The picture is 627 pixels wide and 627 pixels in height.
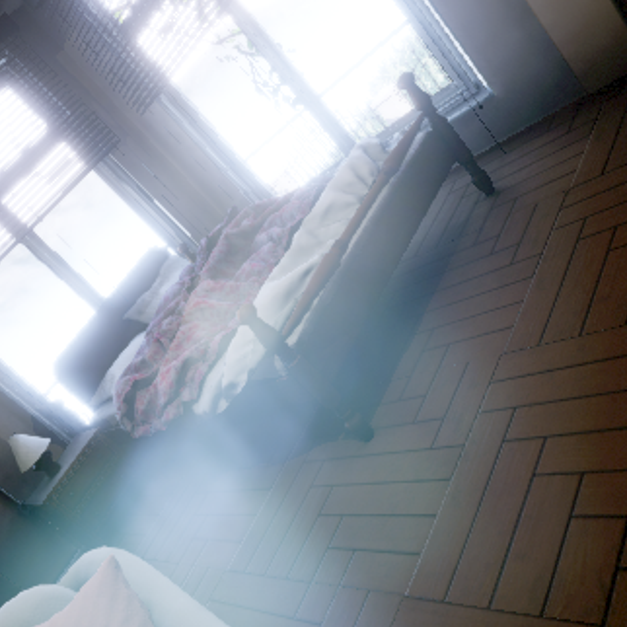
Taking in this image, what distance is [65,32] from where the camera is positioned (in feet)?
14.6

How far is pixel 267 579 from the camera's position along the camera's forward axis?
2.30 m

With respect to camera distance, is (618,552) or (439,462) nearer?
(618,552)

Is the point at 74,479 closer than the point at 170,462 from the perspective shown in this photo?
Yes

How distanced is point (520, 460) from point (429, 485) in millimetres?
317

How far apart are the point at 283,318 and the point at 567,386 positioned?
104 centimetres

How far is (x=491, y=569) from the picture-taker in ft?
5.61

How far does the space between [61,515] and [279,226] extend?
83.9 inches

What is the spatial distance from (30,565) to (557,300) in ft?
11.1

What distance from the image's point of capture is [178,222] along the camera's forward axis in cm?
512

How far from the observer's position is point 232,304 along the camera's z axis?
313 centimetres

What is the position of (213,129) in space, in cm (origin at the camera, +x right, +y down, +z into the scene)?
(-80, -137, 491)

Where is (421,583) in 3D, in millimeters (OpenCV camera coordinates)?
(312, 800, 1822)

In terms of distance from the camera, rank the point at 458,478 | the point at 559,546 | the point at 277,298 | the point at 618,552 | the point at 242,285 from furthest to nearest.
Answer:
the point at 242,285 > the point at 277,298 > the point at 458,478 > the point at 559,546 > the point at 618,552

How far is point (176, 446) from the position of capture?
13.3 feet

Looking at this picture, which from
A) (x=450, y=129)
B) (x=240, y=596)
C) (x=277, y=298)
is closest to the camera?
(x=240, y=596)

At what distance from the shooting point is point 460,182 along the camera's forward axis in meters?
4.03

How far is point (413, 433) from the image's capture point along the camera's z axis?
2414 mm

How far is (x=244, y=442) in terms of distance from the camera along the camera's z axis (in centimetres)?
337

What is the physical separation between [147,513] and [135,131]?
10.3ft

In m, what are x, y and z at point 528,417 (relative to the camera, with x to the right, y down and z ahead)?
(0.66, 0.34, 2.08)

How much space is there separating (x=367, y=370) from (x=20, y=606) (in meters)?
1.95
